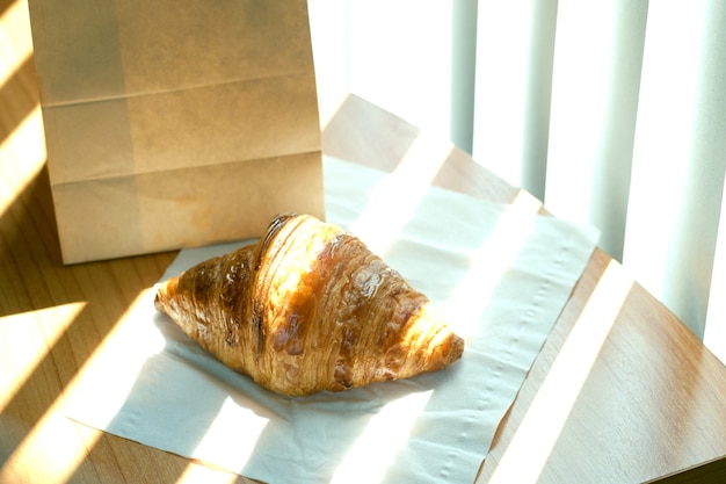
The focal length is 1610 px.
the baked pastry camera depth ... 804 mm
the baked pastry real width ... 86 mm
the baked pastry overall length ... 155 mm
